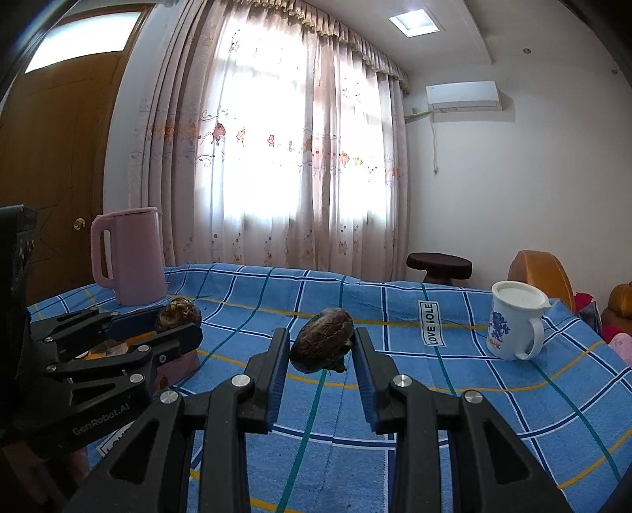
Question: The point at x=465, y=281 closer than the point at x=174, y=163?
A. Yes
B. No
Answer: B

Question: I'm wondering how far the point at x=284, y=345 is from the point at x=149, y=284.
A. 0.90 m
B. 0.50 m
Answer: B

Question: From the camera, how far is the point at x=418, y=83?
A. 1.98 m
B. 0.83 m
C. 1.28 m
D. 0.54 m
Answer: A

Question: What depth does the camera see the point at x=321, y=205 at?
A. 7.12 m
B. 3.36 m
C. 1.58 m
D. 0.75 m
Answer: C

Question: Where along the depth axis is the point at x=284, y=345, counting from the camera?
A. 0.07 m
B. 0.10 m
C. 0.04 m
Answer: B

